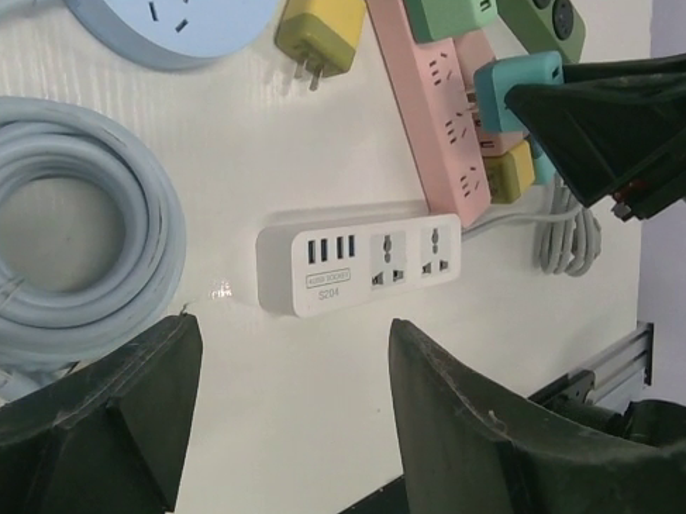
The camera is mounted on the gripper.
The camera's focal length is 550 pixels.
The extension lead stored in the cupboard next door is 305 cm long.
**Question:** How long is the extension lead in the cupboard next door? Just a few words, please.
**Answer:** 305 cm long

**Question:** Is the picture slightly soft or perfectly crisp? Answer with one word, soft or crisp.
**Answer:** Soft

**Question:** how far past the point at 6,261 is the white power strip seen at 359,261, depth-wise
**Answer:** Around 109mm.

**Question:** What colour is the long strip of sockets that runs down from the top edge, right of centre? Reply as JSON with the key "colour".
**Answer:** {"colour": "pink"}

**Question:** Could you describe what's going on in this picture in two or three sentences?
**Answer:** Several power strips, plug adapters and coiled cables are laid out on a pale tabletop. A white strip with USB ports and two sockets sits near the middle, with colourful electrical items towards the top right. Dark gripper parts reach in from the bottom and the right side.

